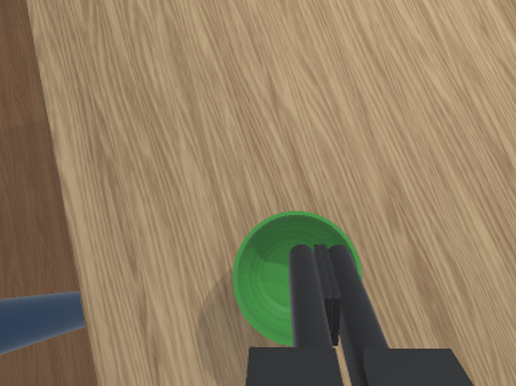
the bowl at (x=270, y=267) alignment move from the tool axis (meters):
left: 0.02, down: 0.08
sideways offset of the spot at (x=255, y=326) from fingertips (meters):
left: 0.03
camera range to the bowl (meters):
0.31
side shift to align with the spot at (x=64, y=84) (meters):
left: 0.21
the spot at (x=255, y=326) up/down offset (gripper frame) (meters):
down: 0.10
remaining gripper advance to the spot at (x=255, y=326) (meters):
0.10
